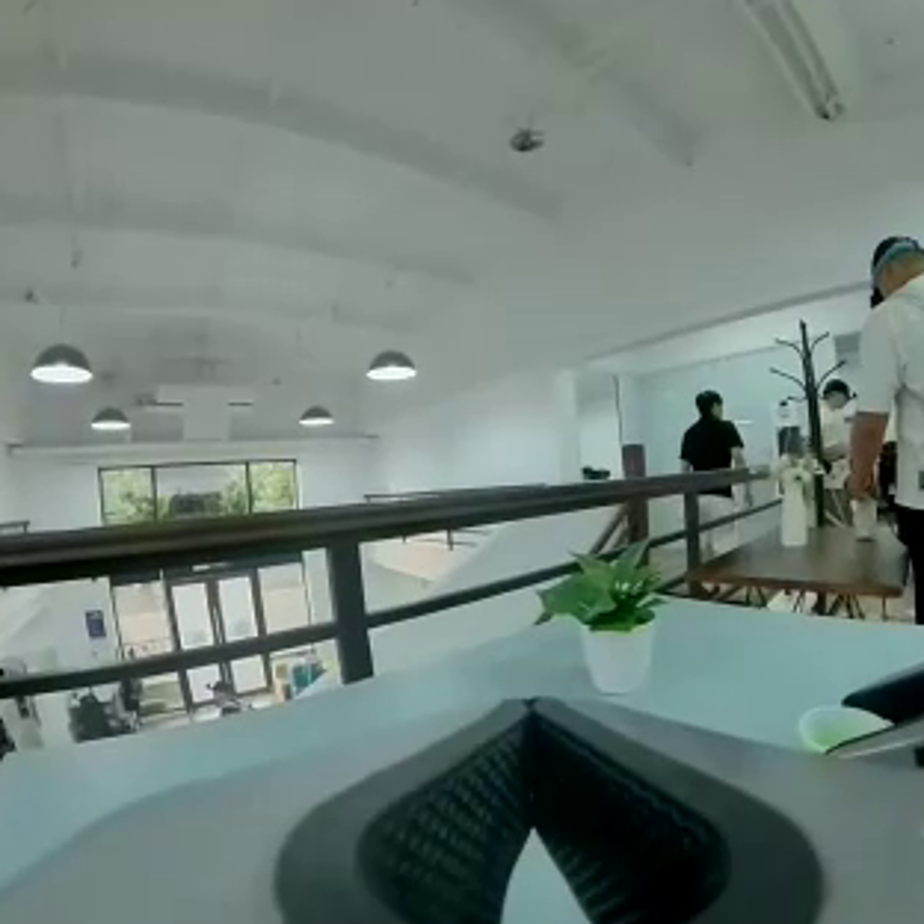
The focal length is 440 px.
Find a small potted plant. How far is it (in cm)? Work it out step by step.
Location: (608, 596)
Edges: (579, 565), (650, 649)
Size in pixels = sqrt((650 - 579)^2 + (649 - 565)^2) = 110 px
Real size: about 14.7 cm
Depth = focal length * real size / size in pixels = 440 * 14.7 / 110 = 58.8 cm
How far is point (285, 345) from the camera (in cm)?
564.7
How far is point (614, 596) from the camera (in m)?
0.560
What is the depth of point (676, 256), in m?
3.375
